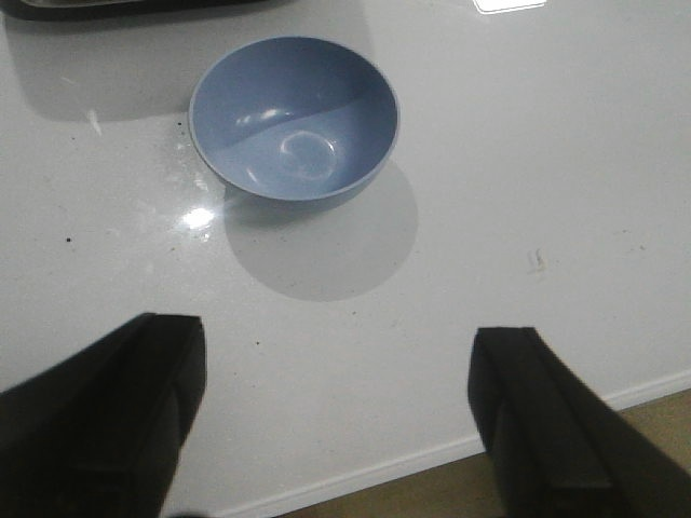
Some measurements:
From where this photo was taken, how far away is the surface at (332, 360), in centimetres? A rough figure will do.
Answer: 32 centimetres.
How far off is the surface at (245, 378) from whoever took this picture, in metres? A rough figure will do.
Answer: 0.32 metres.
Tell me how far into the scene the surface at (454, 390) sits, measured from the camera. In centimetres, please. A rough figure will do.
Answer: 32 centimetres.
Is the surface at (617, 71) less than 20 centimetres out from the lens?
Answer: No.
